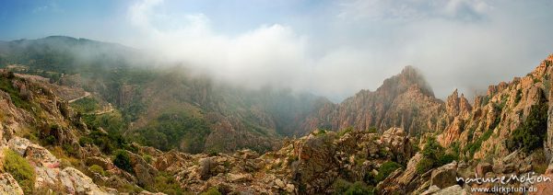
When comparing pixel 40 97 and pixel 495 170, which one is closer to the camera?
pixel 495 170

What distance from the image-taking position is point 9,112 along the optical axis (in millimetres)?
46062

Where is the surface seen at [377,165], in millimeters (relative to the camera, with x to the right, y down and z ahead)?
(19106, 12825, 74688)

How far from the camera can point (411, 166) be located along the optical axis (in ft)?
208

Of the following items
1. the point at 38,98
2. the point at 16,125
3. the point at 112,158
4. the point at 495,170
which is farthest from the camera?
the point at 38,98

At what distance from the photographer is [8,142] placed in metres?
25.9

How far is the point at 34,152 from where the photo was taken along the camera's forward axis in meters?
29.0

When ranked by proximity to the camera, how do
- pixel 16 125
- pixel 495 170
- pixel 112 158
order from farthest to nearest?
pixel 112 158, pixel 16 125, pixel 495 170

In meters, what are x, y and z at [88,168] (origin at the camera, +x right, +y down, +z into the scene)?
(-18.33, 6.95, 38.38)

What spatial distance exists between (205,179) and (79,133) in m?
23.6

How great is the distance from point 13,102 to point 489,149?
79.5m

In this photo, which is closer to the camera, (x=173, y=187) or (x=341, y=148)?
(x=173, y=187)

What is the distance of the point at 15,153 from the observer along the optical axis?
2255 cm

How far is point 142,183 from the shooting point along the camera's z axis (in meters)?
51.4

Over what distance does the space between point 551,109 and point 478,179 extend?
16540mm

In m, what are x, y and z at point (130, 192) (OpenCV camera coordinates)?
(-13.60, 8.88, 36.72)

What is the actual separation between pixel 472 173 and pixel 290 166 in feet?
127

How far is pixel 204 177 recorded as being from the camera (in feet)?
221

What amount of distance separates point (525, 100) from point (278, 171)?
44.1m

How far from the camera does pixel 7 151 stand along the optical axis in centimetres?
2073

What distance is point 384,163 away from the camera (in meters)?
74.6

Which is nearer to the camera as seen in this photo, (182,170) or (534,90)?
(534,90)

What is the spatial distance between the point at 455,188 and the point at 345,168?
4663cm
